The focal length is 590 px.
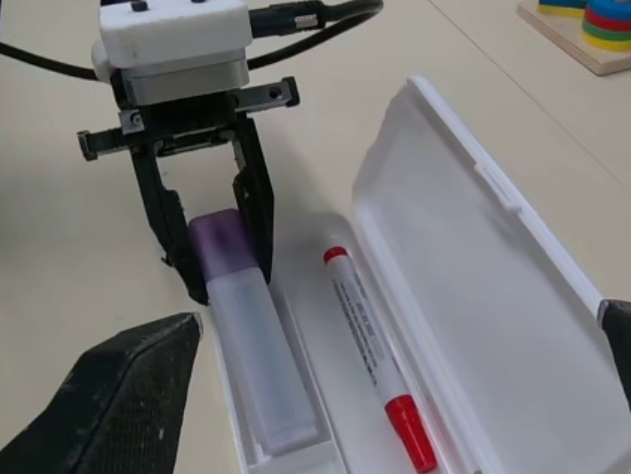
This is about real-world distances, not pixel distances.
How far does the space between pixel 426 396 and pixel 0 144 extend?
35.8 cm

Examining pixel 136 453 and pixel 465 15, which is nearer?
pixel 136 453

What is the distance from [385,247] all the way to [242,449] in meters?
0.12

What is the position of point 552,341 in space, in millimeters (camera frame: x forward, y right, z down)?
(207, 86, 38)

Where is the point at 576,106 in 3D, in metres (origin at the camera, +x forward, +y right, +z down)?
(0.469, 0.211, -0.105)

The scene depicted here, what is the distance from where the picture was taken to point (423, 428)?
0.27 meters

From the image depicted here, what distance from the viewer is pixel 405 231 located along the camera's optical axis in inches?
11.76

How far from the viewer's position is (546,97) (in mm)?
480

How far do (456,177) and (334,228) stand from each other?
5.08 inches

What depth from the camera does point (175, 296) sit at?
13.07 inches

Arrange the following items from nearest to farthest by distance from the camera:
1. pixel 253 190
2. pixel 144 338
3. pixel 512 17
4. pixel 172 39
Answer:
1. pixel 144 338
2. pixel 172 39
3. pixel 253 190
4. pixel 512 17

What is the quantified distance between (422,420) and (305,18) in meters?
0.19

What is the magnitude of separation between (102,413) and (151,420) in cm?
1.5

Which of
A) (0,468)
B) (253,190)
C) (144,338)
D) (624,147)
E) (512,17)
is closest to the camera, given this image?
(0,468)

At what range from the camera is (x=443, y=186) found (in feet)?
0.88

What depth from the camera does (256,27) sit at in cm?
24.3

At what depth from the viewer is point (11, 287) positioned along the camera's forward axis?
1.129 feet

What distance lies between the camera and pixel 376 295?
0.33 m

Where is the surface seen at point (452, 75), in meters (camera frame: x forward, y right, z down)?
(0.514, 0.120, -0.141)

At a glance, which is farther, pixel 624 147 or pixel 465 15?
pixel 465 15

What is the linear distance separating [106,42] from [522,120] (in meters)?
0.34

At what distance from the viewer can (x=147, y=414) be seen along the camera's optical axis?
79mm

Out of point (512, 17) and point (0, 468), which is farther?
point (512, 17)
